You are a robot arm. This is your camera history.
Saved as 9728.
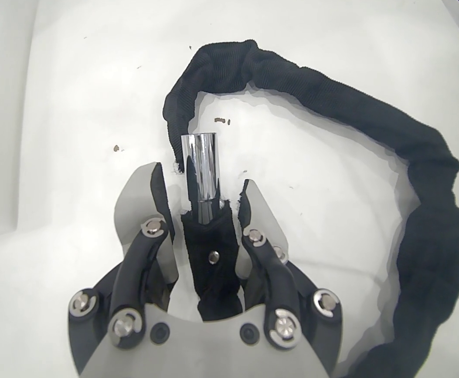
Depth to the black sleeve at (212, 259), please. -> 108 mm
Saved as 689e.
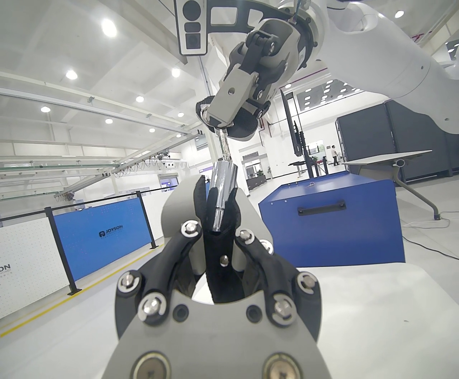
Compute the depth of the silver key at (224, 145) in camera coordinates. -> 149 mm
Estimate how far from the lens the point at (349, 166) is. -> 2843 mm
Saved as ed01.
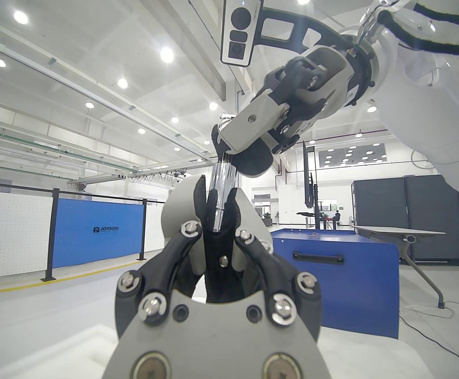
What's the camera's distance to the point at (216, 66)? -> 4221 mm
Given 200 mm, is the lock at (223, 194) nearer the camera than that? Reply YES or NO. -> YES
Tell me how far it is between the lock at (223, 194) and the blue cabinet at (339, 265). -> 528 mm
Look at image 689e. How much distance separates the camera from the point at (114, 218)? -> 2894 mm
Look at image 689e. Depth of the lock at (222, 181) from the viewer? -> 123 mm
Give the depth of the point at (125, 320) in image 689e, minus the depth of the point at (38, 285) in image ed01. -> -1824 mm
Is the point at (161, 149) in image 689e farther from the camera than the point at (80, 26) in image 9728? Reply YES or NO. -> YES
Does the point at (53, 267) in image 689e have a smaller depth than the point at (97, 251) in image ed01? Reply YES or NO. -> YES
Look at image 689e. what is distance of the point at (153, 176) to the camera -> 6972 mm
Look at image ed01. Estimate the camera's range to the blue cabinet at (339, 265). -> 471 mm
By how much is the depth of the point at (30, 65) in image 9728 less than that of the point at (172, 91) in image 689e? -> 5042 mm
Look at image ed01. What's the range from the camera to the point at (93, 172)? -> 6295 mm
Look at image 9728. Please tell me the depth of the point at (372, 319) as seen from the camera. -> 117 mm
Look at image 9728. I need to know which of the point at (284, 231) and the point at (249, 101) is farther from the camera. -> The point at (249, 101)
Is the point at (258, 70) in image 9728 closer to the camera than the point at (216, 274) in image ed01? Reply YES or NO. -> NO
